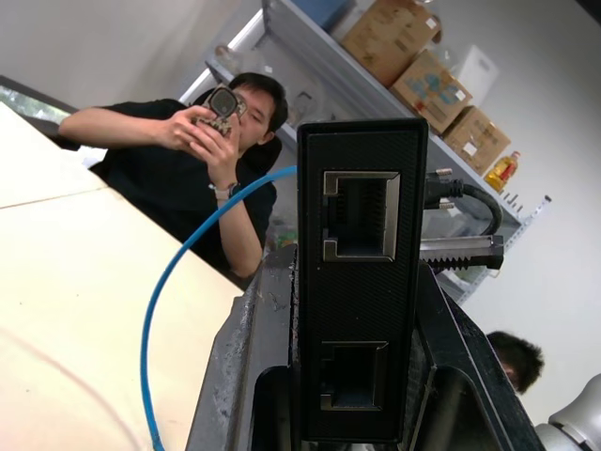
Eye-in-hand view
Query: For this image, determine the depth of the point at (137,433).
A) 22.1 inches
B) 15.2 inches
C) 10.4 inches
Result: C) 10.4 inches
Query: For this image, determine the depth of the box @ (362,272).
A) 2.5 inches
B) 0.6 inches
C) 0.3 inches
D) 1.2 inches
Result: A) 2.5 inches
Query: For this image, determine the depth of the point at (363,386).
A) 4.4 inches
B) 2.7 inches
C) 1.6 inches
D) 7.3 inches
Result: B) 2.7 inches
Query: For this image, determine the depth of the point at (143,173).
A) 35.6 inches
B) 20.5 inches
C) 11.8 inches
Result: A) 35.6 inches
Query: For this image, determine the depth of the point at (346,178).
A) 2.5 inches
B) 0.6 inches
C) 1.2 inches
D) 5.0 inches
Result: A) 2.5 inches
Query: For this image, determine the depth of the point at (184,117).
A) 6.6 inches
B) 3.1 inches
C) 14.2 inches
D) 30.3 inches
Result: D) 30.3 inches
